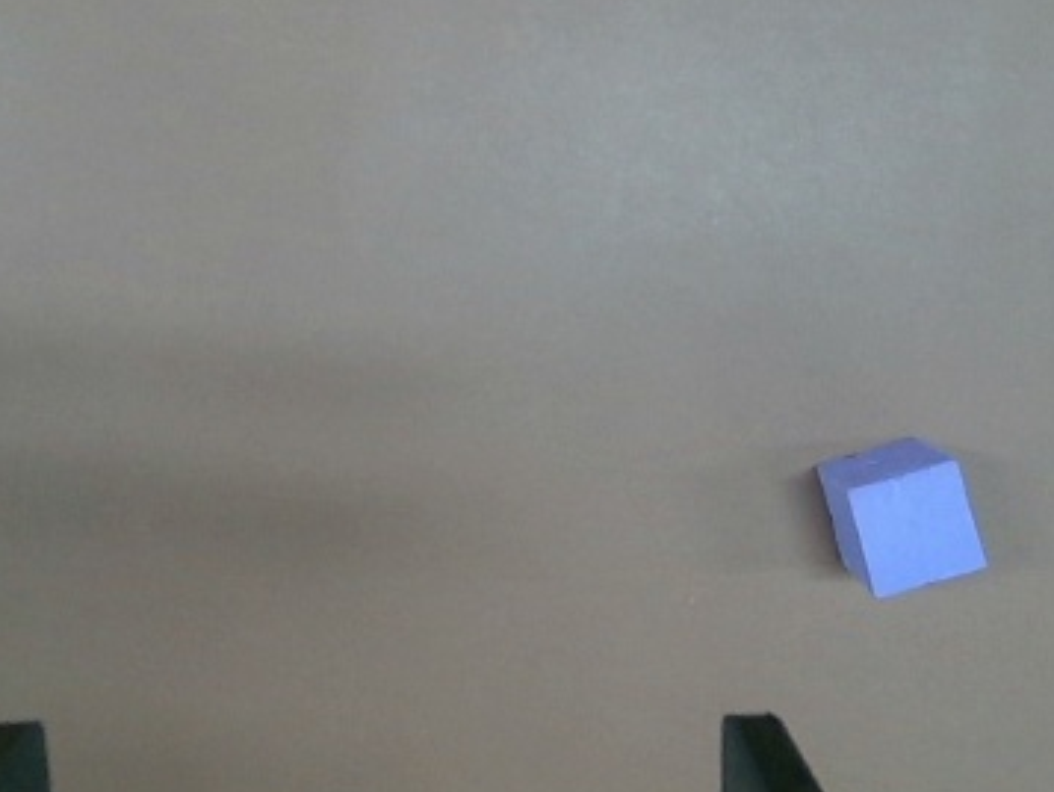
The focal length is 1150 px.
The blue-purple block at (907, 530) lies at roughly 58.1 cm from the camera.
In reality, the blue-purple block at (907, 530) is 6.6 cm wide.
